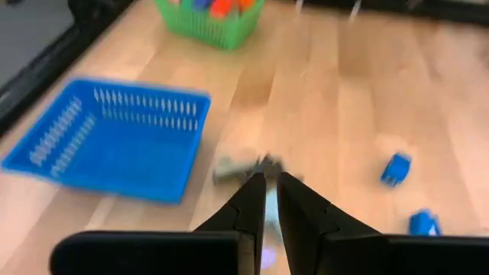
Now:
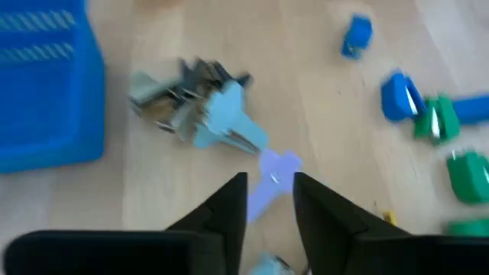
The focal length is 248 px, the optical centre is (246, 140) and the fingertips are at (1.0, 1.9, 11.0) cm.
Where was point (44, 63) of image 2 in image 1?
[167, 130]
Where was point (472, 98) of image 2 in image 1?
out of view
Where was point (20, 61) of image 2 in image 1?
[153, 124]
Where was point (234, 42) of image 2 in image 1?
[298, 148]
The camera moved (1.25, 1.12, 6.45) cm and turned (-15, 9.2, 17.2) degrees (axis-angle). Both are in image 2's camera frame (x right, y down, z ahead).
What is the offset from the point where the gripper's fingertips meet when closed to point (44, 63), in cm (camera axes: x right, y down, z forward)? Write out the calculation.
In image 1: (167, 130)
Lens distortion: small
With the camera's turn undone = (167, 130) rotated by (15, -9.2, -17.2) degrees = (107, 94)
Disparity in x = 107 - 44 = 63 px
Pixels from centre = 107 - 246 = -139 px
Depth = (focal length * move right - pixels from centre * move ahead) / disparity = (248 * 1.25 - (-139) * 6.45) / 63 = (310 - (-896.55)) / 63 = 1206.55 / 63 = 19.2 cm
Right of the camera: about -15.9 cm
Down from the camera: about -6.1 cm
Offset = (right, down, depth) - fingertips = (-15.9, -6.1, 19.2) - (1.0, 1.9, 11.0) = (-16.9, -8.0, 8.2) cm
Between the fingers? no
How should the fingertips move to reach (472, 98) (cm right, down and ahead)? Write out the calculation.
In image 1: out of view, so can't triangulate
Estimated depth: about 19.1 cm
Right of the camera: about 17.6 cm
Down from the camera: about -3.2 cm
Offset = (right, down, depth) - fingertips = (17.6, -3.2, 19.1) - (1.0, 1.9, 11.0) = (16.6, -5.1, 8.1) cm
Between the fingers? no
